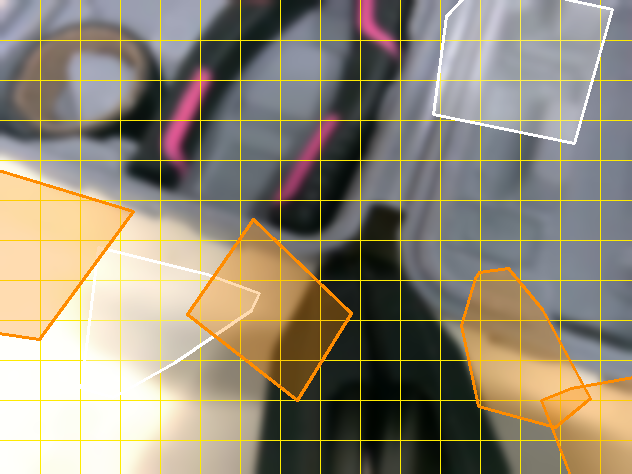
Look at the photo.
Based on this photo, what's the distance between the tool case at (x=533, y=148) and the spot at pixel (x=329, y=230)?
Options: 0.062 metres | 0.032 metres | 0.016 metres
0.062 metres
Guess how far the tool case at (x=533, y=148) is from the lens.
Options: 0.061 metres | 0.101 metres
0.101 metres
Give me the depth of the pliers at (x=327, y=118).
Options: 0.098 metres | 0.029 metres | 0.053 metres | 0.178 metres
0.098 metres
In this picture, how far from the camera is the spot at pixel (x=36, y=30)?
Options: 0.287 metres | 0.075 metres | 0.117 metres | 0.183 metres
0.117 metres
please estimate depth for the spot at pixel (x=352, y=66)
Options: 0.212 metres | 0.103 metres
0.103 metres
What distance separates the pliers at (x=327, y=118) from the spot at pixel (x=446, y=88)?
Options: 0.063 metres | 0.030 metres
0.030 metres
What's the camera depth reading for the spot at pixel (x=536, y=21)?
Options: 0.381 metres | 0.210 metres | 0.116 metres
0.116 metres
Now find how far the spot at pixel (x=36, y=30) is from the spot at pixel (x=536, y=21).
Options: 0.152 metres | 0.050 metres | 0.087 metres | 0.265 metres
0.152 metres
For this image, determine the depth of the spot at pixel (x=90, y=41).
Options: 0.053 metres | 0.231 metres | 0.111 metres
0.111 metres
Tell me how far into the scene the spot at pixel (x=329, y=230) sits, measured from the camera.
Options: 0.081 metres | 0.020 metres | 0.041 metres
0.081 metres
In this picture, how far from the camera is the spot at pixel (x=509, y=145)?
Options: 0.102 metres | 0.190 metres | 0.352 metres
0.102 metres
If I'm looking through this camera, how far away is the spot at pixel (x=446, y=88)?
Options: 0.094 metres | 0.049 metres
0.094 metres
